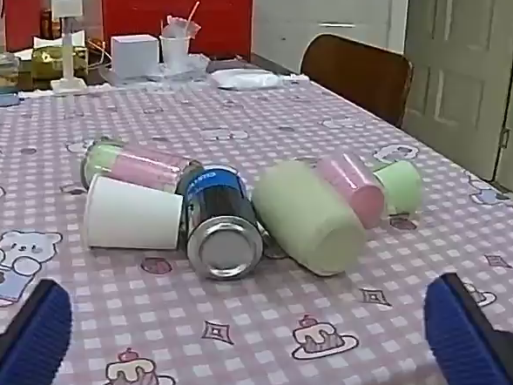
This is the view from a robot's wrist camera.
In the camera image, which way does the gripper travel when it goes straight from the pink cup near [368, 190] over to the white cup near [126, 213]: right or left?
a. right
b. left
b. left
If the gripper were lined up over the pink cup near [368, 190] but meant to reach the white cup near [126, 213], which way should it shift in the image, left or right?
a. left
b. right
a. left
